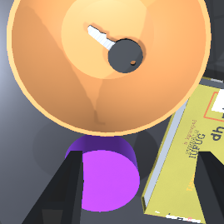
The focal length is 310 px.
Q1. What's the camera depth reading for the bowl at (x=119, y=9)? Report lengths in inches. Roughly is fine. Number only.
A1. 8

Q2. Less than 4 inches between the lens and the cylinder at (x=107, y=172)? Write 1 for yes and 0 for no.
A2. 0

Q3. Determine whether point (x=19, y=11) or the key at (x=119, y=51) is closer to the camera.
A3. point (x=19, y=11)

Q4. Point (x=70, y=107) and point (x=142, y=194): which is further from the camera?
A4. point (x=142, y=194)

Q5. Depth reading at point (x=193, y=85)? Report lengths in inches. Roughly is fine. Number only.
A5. 8

